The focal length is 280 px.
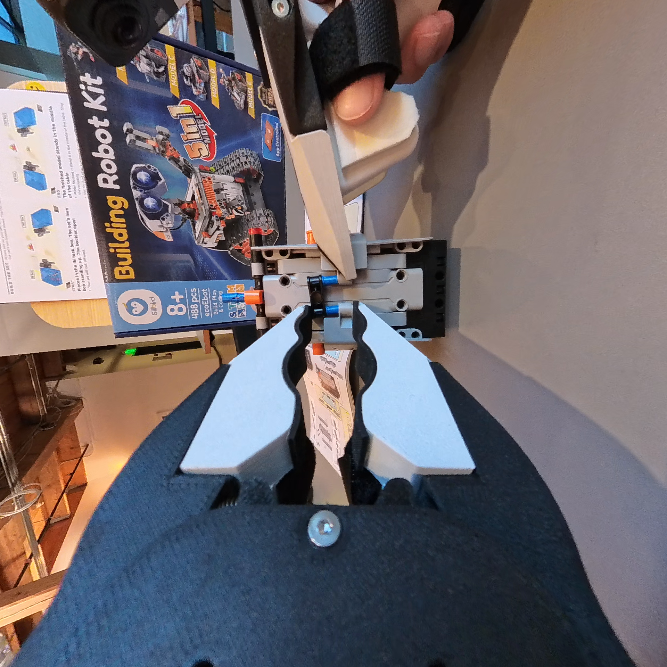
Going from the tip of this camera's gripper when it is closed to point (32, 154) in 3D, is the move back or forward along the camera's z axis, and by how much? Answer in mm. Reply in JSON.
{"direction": "forward", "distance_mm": 233}

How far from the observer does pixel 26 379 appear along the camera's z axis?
480.7cm

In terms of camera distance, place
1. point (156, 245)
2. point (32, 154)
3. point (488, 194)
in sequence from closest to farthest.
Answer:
1. point (488, 194)
2. point (156, 245)
3. point (32, 154)

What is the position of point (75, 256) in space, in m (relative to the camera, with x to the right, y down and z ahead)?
(-0.376, -0.112, 0.407)

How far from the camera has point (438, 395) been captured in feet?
0.269

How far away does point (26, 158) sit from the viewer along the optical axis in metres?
0.385

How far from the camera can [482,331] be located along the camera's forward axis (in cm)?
16.3

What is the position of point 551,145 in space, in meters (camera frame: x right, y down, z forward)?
(0.097, -0.084, 0.124)

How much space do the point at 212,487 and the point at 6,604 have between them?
161.00 inches

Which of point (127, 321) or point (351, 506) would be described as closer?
point (351, 506)

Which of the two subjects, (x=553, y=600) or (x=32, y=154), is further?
(x=32, y=154)

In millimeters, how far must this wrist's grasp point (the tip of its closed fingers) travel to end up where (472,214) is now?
96

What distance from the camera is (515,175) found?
0.138m

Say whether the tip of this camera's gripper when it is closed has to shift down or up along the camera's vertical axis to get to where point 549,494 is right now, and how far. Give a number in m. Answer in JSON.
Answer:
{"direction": "down", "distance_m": 0.048}

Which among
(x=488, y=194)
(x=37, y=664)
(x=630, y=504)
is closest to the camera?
(x=37, y=664)

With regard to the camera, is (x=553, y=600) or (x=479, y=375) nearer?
(x=553, y=600)

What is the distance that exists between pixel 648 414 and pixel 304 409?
1.239 feet

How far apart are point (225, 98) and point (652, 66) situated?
38.8cm

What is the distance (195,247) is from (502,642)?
40.3cm

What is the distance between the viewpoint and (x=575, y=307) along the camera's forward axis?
12.3 centimetres

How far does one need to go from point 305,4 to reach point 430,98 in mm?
89

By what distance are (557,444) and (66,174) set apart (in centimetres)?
61.7

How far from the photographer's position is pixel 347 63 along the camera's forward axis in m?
0.103

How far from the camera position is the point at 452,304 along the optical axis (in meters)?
0.178

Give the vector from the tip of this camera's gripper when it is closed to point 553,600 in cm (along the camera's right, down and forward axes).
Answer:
(3.6, 5.7, -10.8)

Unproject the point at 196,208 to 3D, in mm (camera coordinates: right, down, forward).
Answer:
(-170, -154, 345)

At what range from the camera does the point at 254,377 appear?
0.089 m
